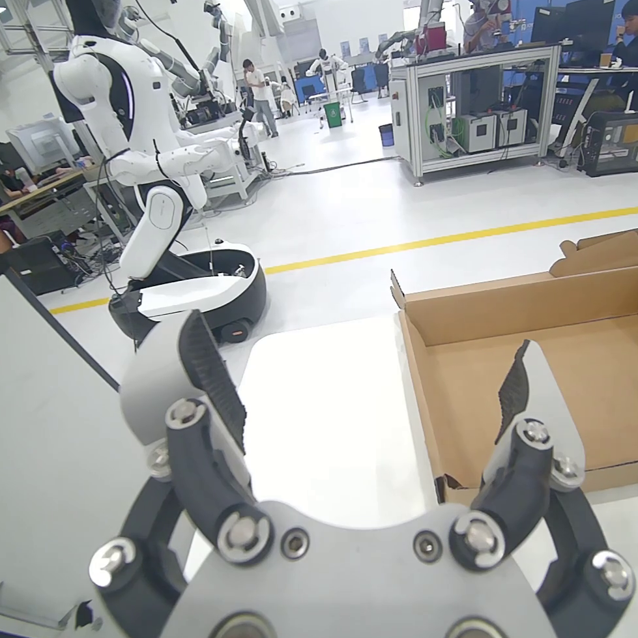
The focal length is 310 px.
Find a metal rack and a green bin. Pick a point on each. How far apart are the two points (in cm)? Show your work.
Metal rack: at (406, 78), depth ≈ 240.9 cm
Green bin: at (332, 109), depth ≈ 601.7 cm
Difference across the image ≈ 250.8 cm
Depth difference = 601.7 − 240.9 = 360.8 cm
Total distance = √(difference across the image² + depth difference²) = √(250.8² + 360.8²) = 439.4 cm
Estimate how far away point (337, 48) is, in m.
5.76
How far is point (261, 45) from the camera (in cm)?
558.9
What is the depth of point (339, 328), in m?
0.48
